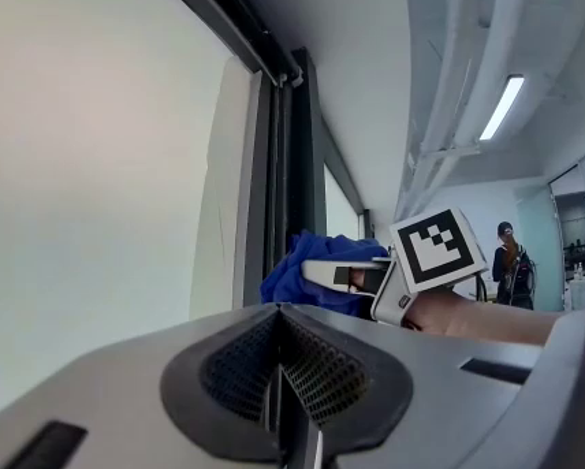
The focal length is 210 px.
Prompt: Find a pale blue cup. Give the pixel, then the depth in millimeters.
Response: no pale blue cup in this image

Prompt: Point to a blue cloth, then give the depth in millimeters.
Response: (293, 270), 257 millimetres

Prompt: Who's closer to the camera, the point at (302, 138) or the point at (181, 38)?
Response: the point at (181, 38)

